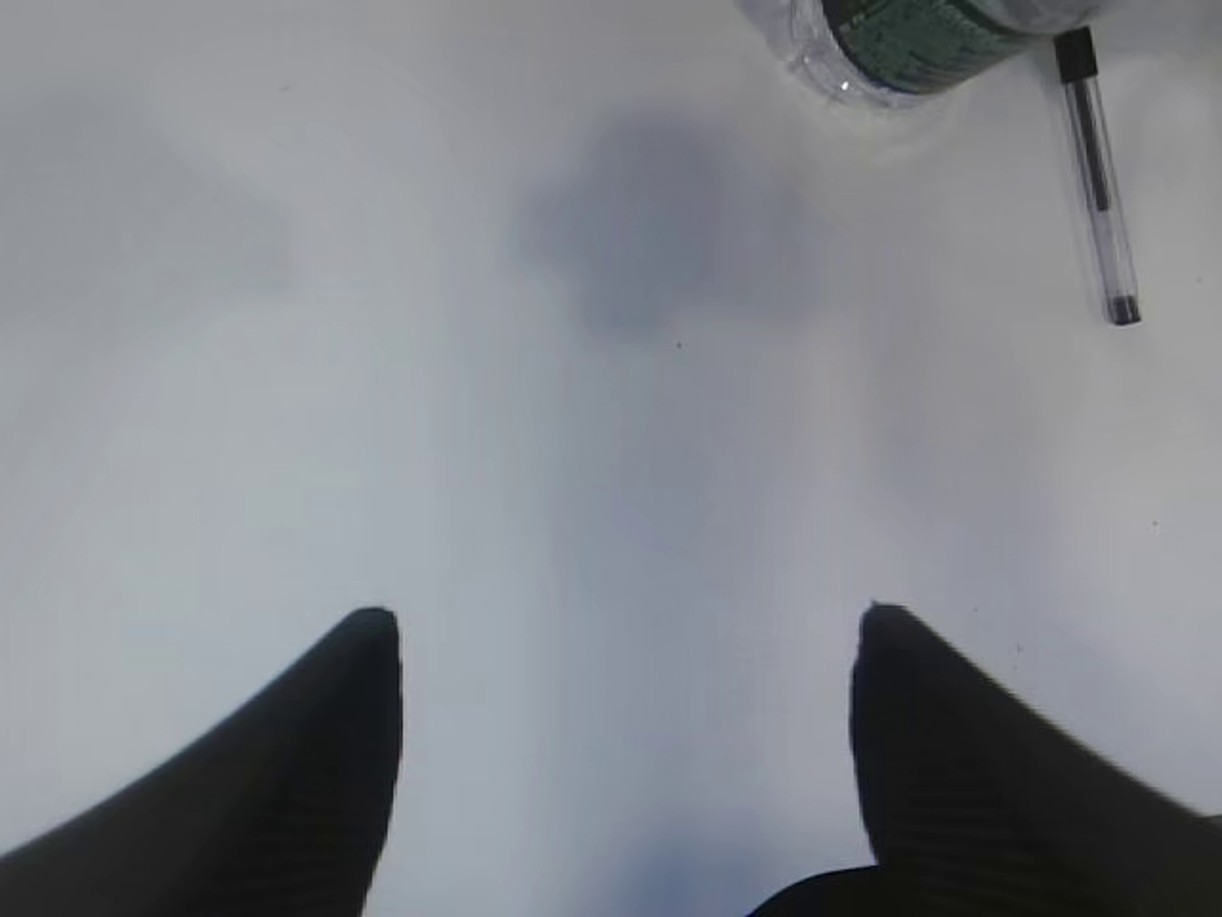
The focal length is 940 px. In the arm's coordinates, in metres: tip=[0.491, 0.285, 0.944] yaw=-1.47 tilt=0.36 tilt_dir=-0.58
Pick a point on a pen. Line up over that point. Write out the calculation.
Pen: at (1098, 172)
Where the gripper would land: (493, 490)
Offset right in the image ≈ 0.211 m
Offset up in the image ≈ 0.104 m
Image right, in the arm's axes = (cos(yaw), sin(yaw)) = (cos(-1.47), sin(-1.47)) = (0.101, -0.995)
Image up, in the arm's axes = (-sin(yaw), cos(yaw)) = (0.995, 0.101)
Move = offset right × image right + offset up × image up = 0.211 × (0.101, -0.995) + 0.104 × (0.995, 0.101) = (0.125, -0.199) m
New position = tip + move = (0.491, 0.285) + (0.125, -0.199) = (0.616, 0.086) m
Distance to move = √(0.125² + (-0.199)²) = 0.235 m
Lined up before the move (within 0.02 m)? 0.235 ≥ 0.02, so no
